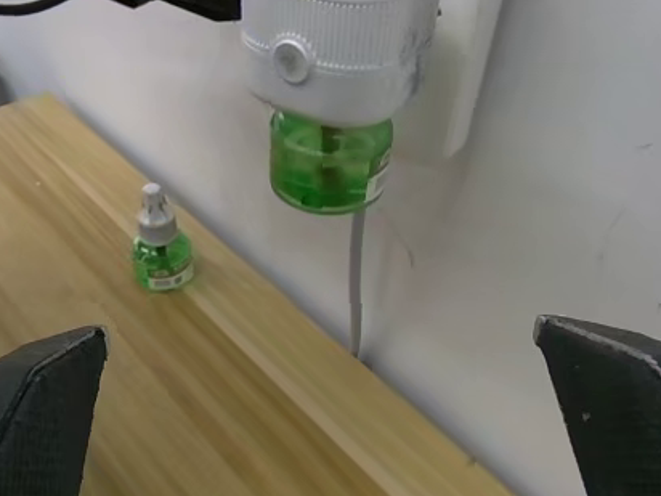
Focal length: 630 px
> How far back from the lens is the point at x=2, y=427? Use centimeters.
It's about 6.3 centimeters away.
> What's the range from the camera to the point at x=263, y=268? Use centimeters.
48.0 centimeters from the camera.
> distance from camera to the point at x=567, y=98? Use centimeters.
It's 24.8 centimeters away.
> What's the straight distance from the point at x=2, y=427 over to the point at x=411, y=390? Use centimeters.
roughly 35.0 centimeters
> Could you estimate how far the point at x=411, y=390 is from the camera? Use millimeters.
Roughly 395 millimeters from the viewpoint.
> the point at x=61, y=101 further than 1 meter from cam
No.
